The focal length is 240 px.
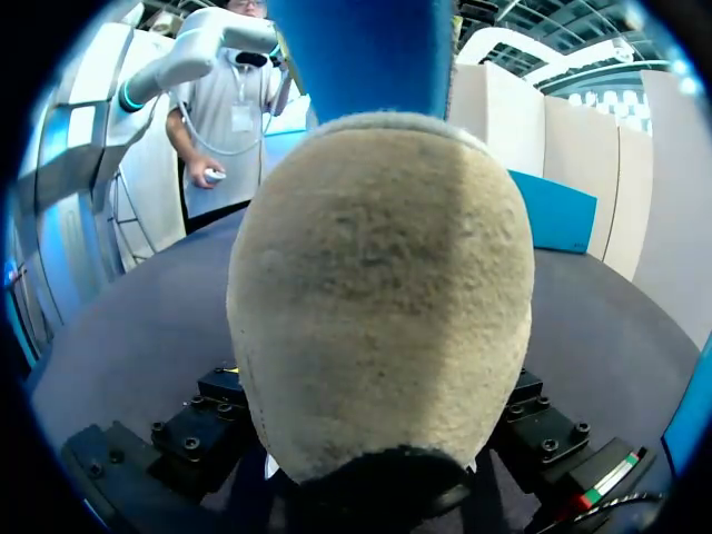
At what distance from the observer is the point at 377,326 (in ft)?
0.137

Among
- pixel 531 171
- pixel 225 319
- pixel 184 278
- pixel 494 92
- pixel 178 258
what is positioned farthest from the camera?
pixel 531 171

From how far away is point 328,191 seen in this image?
0.042 meters

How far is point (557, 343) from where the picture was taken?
0.150 meters

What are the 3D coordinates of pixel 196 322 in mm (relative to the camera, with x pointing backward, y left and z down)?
(-163, 156, 43)

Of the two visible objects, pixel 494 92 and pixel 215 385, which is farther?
pixel 494 92

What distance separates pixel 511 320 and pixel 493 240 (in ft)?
0.065

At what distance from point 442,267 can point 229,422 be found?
0.070m

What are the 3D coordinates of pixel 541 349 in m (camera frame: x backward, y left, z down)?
(-0.145, -0.137, 0.061)

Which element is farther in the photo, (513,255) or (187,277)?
(187,277)

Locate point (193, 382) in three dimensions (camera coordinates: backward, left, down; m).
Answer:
(-0.108, 0.116, 0.071)

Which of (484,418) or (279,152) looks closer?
(484,418)

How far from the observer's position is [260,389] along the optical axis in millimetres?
47

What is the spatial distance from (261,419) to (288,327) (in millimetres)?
32

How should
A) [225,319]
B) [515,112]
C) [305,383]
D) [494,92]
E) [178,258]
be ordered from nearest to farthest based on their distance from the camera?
1. [305,383]
2. [225,319]
3. [178,258]
4. [494,92]
5. [515,112]

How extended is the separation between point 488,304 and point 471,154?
0.109 feet

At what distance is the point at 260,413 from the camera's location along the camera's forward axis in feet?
0.160

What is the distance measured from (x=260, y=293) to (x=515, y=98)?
2.169 metres

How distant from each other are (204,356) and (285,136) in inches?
78.17

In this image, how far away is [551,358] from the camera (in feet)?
0.442

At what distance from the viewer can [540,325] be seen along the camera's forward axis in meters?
0.173

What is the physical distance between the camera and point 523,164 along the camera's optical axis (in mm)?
1485

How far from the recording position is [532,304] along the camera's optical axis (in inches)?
8.19
